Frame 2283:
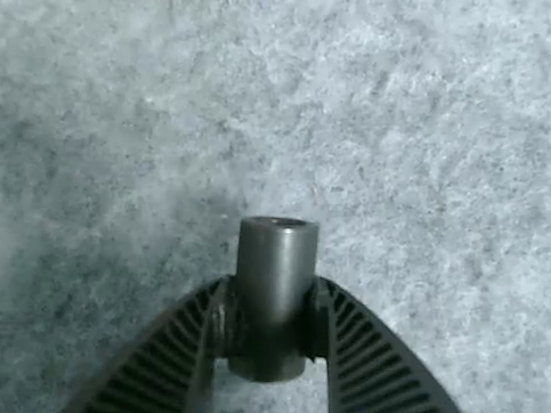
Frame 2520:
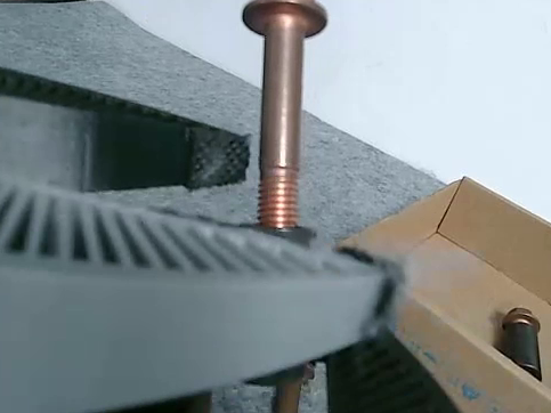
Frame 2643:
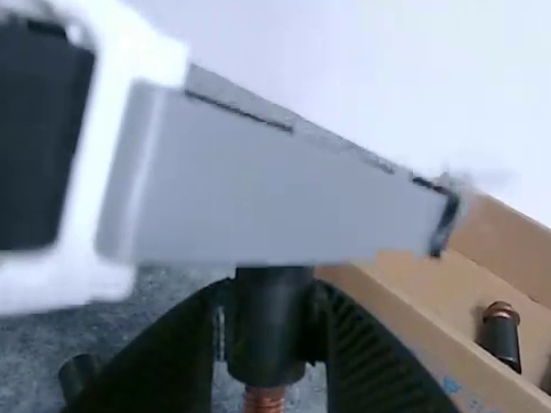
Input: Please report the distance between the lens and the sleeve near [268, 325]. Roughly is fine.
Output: The depth is 11 cm.
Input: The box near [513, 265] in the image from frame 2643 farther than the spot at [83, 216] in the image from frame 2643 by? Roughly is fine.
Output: 28 cm, approximately.
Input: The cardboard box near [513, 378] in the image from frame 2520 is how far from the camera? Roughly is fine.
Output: That's 21 cm.
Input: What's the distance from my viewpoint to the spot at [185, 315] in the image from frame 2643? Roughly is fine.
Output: It's roughly 11 cm from the lens.
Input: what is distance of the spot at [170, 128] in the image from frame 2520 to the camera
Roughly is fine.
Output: Its depth is about 12 cm.
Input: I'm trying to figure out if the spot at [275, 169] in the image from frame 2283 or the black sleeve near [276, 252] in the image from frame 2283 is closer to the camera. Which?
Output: Going with the black sleeve near [276, 252] in the image from frame 2283.
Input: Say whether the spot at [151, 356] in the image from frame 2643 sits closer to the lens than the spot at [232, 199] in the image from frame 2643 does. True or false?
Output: False.
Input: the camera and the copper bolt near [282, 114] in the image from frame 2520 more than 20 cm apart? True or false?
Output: False.
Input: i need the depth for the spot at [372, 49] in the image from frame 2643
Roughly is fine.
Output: 46 cm, roughly.
